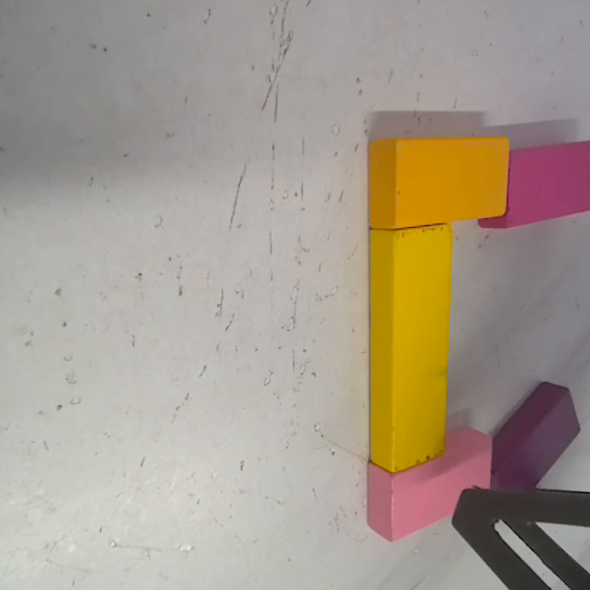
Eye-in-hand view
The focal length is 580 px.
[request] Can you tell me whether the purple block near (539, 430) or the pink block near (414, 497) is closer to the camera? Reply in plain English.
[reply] In this photo, of the purple block near (539, 430) and the pink block near (414, 497), the one closer to the camera is the pink block.
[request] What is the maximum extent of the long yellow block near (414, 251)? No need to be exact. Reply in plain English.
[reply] The longest visible dimension of the long yellow block near (414, 251) is 4 inches.
